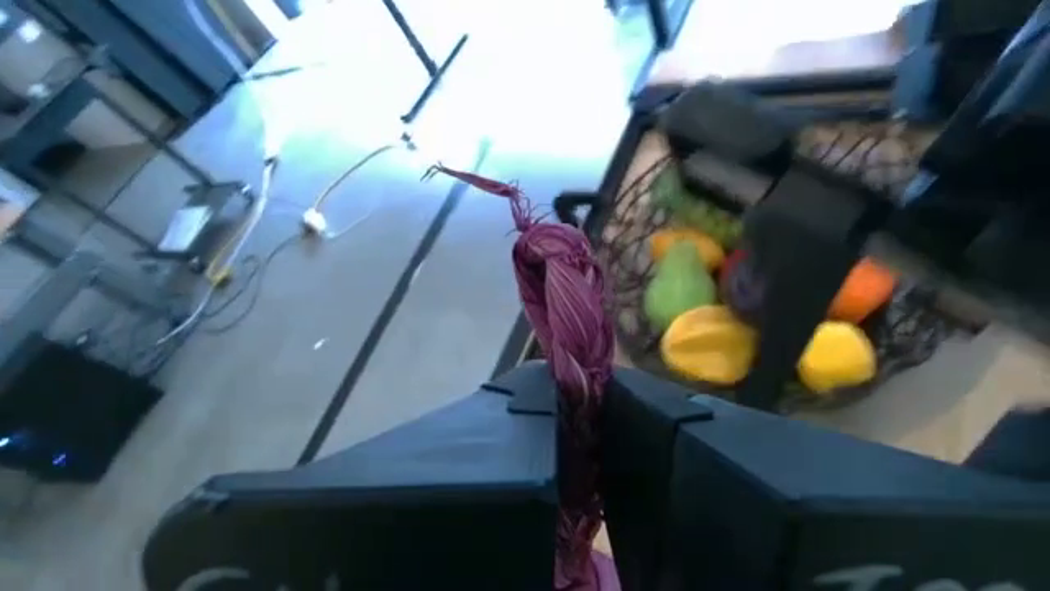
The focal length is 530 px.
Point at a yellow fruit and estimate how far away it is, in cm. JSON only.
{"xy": [837, 363], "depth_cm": 40.8}
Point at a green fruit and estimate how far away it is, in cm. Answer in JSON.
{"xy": [680, 289], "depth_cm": 51.4}
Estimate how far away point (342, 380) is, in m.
1.996
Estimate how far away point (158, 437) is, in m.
2.286
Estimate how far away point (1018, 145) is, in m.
0.128
